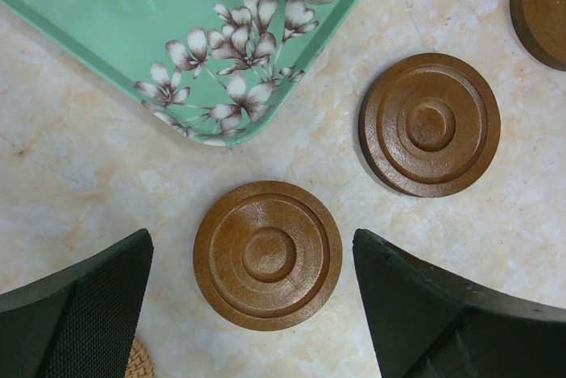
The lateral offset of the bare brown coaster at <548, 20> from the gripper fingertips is 231 millimetres to the right.
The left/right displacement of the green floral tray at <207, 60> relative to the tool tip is 33 millimetres to the left.
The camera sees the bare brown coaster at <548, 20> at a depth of 269 millimetres.
